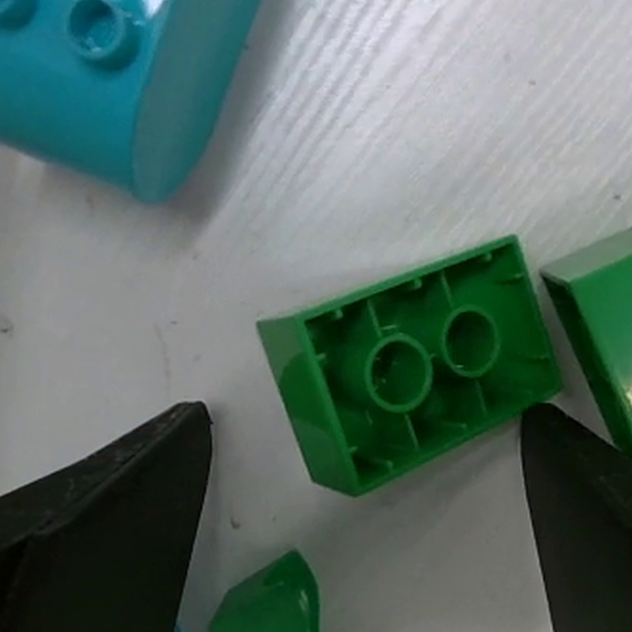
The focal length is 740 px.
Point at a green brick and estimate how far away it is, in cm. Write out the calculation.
Pixel: (415, 364)
Edges: (288, 416), (543, 327)
Apparent size = √((543 − 288)² + (416 − 327)²) = 270 px
Physical size ≈ 5.0 cm
Distance from the camera = focal length × physical size ÷ apparent size = 740 × 5.0 ÷ 270 = 13.7 cm
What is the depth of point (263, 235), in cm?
14.8
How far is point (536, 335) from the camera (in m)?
0.135
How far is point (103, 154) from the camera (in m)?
0.116
